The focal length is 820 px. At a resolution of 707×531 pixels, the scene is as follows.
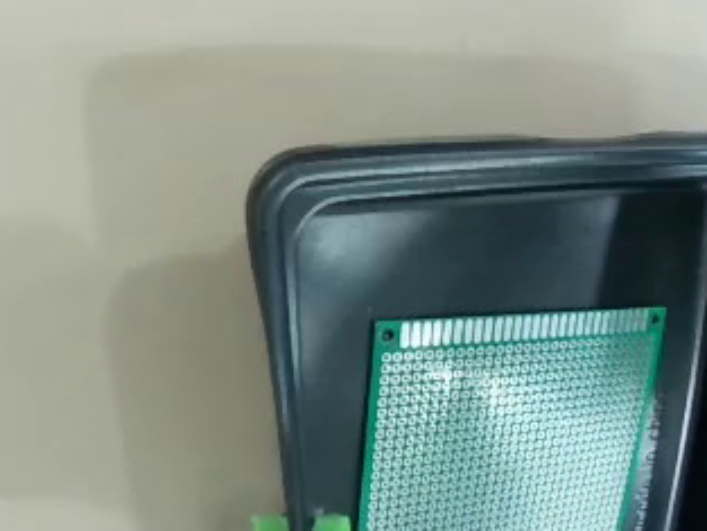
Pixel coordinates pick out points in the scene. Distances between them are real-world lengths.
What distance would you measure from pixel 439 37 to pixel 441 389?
7.2 cm

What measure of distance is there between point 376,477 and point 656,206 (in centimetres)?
8.4

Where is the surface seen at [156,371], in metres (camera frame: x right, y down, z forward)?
(-0.040, 0.021, 0.160)

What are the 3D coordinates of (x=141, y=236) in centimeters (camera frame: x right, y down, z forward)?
(-4.1, -0.6, 15.2)

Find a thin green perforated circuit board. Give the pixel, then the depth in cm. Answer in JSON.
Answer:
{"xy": [509, 484], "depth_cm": 17.5}

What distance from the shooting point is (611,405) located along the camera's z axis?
17.9 centimetres

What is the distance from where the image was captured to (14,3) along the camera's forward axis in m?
0.134

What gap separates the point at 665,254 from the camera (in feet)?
0.572

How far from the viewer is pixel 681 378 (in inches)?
7.27

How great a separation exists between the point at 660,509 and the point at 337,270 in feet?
0.368

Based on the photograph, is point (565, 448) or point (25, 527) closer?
point (25, 527)

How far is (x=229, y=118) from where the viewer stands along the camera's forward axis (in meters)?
0.153

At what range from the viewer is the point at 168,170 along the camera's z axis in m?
0.151

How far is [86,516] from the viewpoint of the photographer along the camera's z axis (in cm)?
16.2

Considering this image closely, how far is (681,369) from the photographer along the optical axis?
0.184 meters

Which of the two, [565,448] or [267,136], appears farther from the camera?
[565,448]

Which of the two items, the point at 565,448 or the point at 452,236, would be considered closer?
the point at 452,236

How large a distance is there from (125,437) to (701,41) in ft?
0.533
